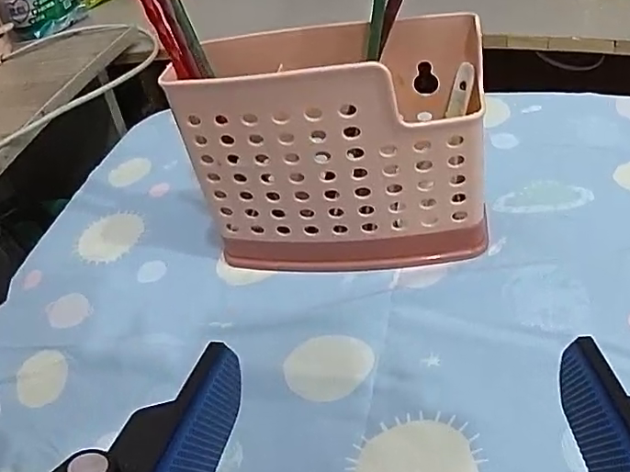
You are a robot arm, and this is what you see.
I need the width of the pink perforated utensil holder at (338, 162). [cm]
18.1 centimetres

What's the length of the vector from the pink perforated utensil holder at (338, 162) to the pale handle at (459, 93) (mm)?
90 millimetres

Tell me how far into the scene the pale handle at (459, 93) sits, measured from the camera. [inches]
13.8 inches

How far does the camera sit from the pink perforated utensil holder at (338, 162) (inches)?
12.8 inches

